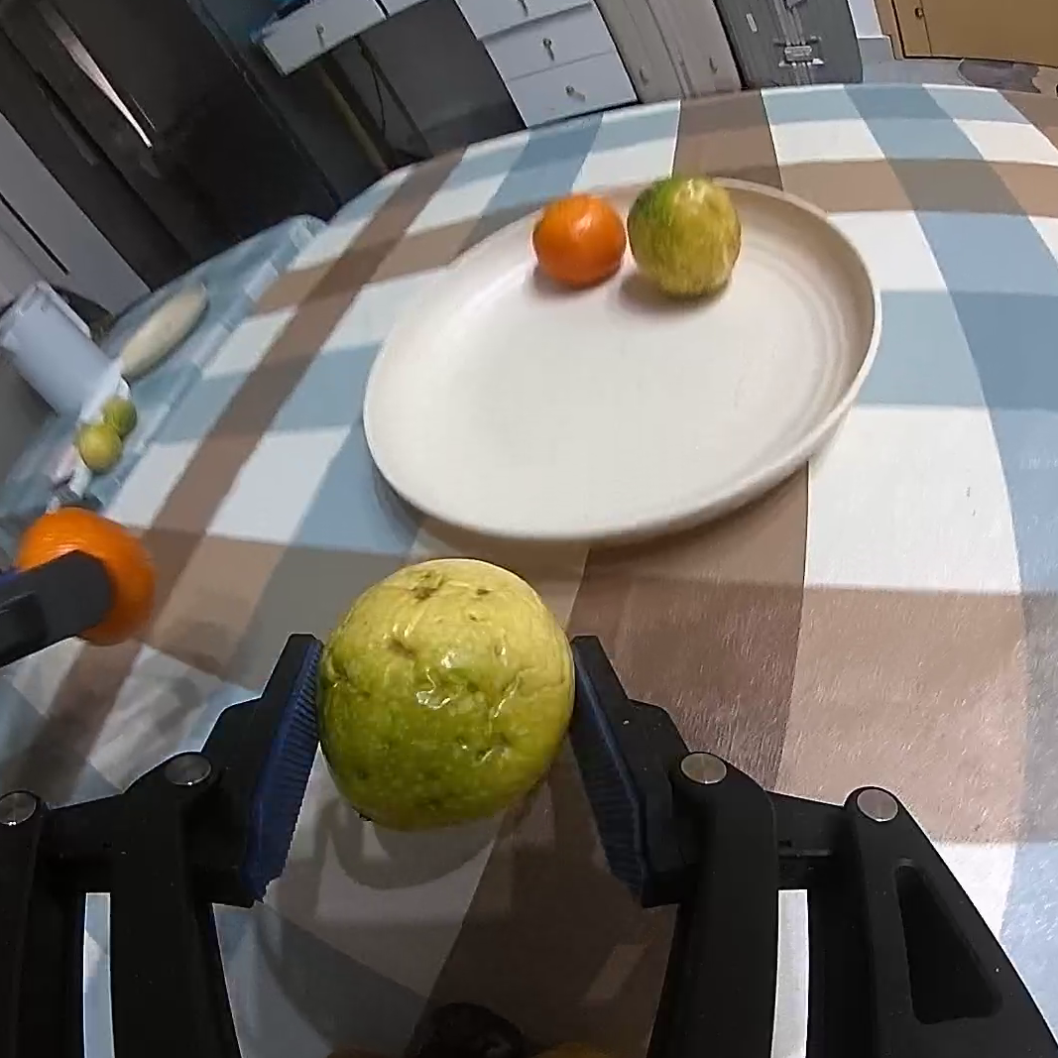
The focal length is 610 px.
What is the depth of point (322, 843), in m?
0.16
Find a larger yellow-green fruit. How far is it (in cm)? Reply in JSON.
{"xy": [444, 697], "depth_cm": 8.8}
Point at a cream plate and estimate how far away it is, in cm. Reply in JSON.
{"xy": [527, 407], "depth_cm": 23.0}
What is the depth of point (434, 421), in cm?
24.0
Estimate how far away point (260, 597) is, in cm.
24.0
